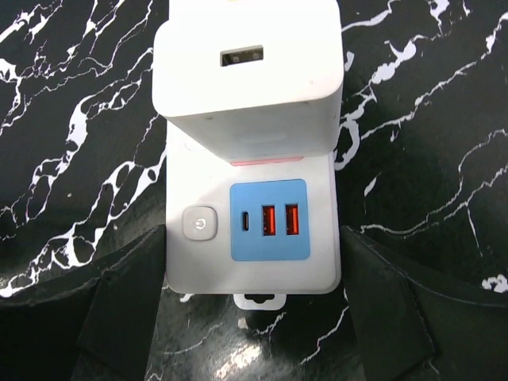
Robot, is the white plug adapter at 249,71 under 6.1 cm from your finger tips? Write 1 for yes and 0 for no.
0
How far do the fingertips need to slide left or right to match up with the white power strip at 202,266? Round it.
Close to 2 cm to the left.
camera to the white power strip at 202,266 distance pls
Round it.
The depth is 13 cm.
